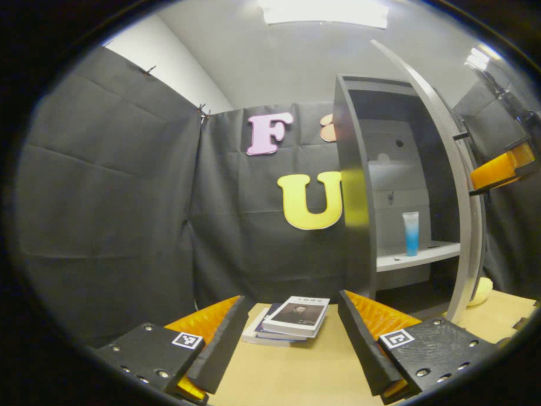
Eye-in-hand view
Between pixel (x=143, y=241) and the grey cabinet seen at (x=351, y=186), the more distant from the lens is pixel (x=143, y=241).
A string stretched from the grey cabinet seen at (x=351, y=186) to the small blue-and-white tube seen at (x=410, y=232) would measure 24.7 cm.
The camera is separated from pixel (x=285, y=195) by 97.8 cm.
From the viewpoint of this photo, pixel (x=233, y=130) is 116.6 cm away.
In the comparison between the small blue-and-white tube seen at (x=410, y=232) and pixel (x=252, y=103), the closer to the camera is the small blue-and-white tube seen at (x=410, y=232).
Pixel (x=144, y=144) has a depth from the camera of 71.4 cm.
